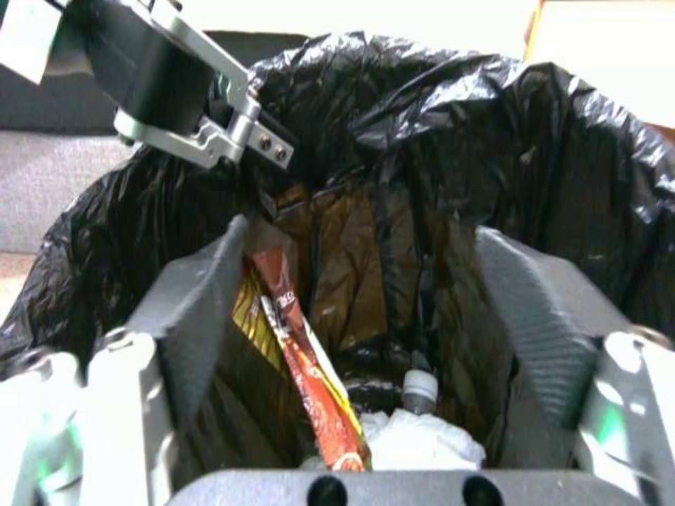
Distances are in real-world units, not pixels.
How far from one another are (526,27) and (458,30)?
0.184 metres

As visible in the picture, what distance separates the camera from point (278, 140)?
7.20 inches

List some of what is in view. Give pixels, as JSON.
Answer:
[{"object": "red-brown wrapper", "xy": [309, 367]}, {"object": "bottle", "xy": [420, 389]}, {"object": "yellow wrapper", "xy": [249, 319]}]

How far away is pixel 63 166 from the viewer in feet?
1.739

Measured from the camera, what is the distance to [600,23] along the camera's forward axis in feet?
2.035

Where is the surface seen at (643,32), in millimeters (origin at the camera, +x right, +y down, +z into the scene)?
(516, -284, 566)

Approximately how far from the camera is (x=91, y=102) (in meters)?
0.507

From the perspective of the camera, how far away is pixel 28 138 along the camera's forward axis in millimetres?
505

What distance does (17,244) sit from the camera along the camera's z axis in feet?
1.918

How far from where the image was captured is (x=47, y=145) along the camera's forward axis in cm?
51.3

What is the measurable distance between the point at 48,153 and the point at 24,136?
0.103 feet

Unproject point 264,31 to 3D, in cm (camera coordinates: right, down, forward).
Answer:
(-11.7, -27.1, 54.6)

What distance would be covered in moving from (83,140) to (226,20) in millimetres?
259

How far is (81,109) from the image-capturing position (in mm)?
506
